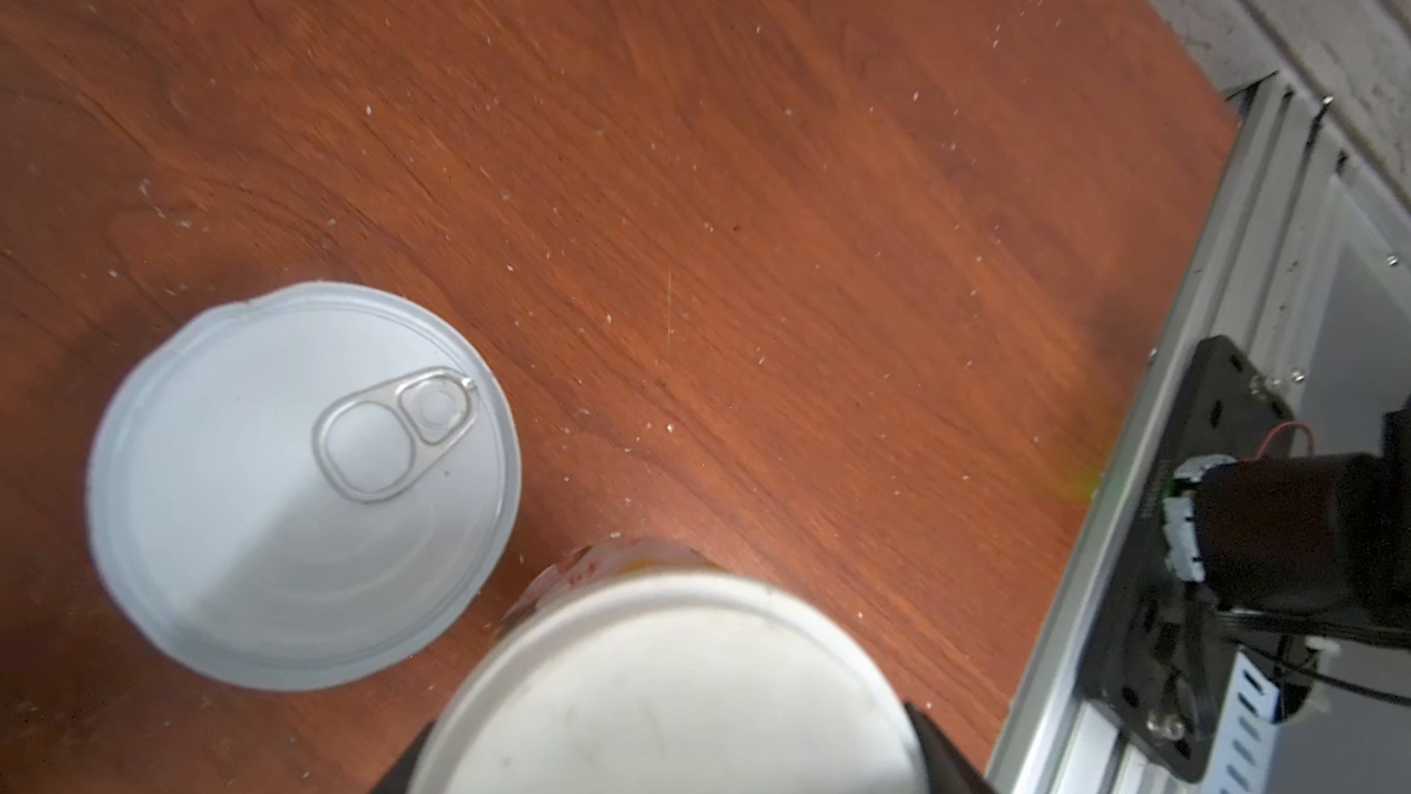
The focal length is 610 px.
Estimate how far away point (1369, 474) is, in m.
0.230
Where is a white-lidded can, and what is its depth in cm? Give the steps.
Location: (305, 479)
Edges: (250, 300), (356, 678)
Apparent span = sqrt((356 - 250)**2 + (678 - 300)**2) = 393 px
Real span ~ 7.3 cm
Distance from the camera = focal length * real span / apparent span = 610 * 7.3 / 393 = 11.3 cm
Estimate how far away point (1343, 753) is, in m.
0.310
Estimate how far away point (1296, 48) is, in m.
0.397
